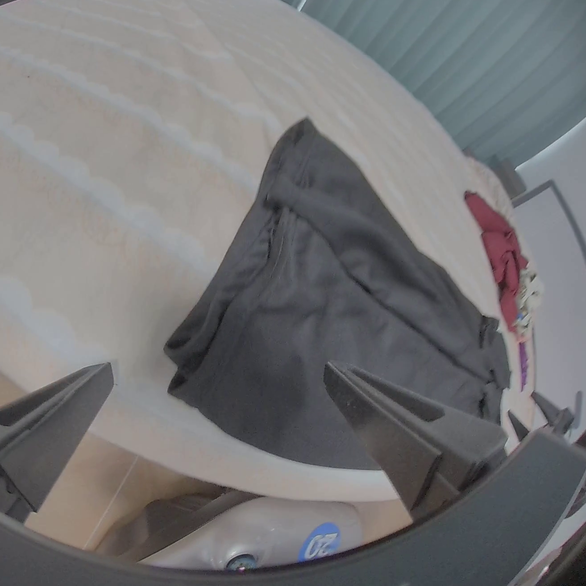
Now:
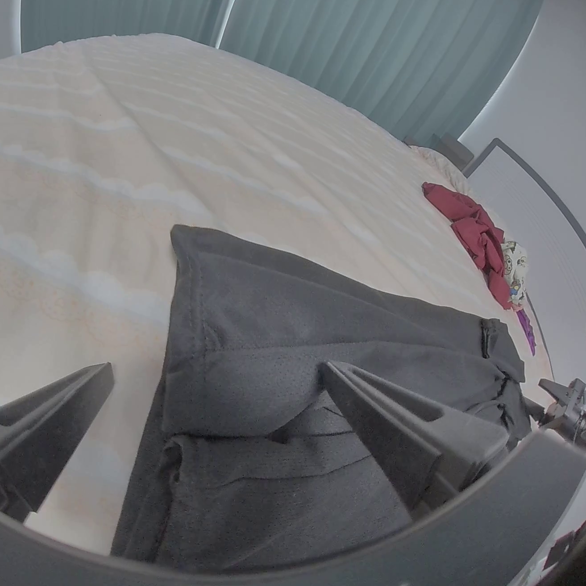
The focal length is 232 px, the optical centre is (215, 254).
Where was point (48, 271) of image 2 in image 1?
[171, 133]
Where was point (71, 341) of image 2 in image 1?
[185, 175]
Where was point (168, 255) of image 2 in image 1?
[254, 148]
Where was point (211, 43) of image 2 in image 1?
[293, 5]
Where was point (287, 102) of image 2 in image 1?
[357, 77]
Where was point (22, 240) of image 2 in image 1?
[149, 111]
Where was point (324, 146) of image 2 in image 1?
[382, 122]
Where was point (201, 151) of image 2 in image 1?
[282, 92]
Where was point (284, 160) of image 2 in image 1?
[346, 119]
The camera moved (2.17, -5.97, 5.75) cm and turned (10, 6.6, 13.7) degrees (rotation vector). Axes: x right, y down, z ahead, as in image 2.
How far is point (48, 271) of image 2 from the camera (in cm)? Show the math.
Same point in image 1: (171, 133)
Lens distortion: too large to triangulate
Depth by eye ~ 11.0 cm
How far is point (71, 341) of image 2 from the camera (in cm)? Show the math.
Same point in image 1: (185, 175)
Lens distortion: too large to triangulate
Depth by eye ~ 9.6 cm
